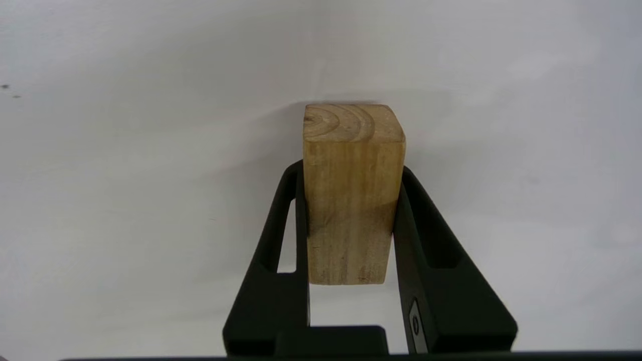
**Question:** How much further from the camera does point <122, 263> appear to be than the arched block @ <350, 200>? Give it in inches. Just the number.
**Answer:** 2.5

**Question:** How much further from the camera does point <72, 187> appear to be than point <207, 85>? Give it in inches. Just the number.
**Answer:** 0.9

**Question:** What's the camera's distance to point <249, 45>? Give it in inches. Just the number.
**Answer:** 4.4

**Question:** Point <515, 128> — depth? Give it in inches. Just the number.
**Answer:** 5.2

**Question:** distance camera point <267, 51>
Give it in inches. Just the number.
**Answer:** 4.5

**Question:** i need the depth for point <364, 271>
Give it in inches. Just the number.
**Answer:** 4.9

